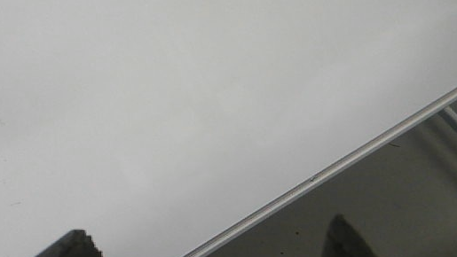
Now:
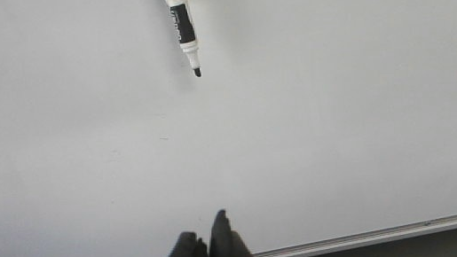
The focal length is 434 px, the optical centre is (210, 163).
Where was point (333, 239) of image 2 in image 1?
[231, 227]
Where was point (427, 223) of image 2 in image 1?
[310, 180]
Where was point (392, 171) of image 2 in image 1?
[264, 148]
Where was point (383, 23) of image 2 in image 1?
[206, 15]
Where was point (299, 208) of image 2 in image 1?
[189, 214]
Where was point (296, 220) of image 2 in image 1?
[190, 224]
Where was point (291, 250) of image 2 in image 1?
[195, 252]
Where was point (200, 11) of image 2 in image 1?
out of view
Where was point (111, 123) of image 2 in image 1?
out of view
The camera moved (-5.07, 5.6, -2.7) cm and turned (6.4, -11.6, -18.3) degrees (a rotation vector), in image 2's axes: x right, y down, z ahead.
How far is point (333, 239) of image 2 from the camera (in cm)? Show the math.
In image 1: (231, 227)
Lens distortion: small
Corrected for the turn = (231, 227) rotated by (-6.4, 11.6, 18.3) degrees = (291, 297)
Shift in y = 297 − 239 = 58 px
Pixels from centre = 297 − 163 = 134 px
Depth = (focal length × move down − pixels from centre × move ahead) ÷ shift = (434 × 5.6 − 134 × (-2.7)) ÷ 58 = (2430.4 − (-361.8)) ÷ 58 = 2792.2 ÷ 58 = 48.1 cm
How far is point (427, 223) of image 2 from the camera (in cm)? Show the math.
In image 1: (310, 180)
Lens distortion: small
Corrected for the turn = (310, 180) rotated by (-6.4, 11.6, 18.3) degrees = (390, 279)
Shift in y = 279 − 223 = 56 px
Pixels from centre = 279 − 163 = 116 px
Depth = (focal length × move down − pixels from centre × move ahead) ÷ shift = (434 × 5.6 − 116 × (-2.7)) ÷ 56 = (2430.4 − (-313.2)) ÷ 56 = 2743.6 ÷ 56 = 49.0 cm
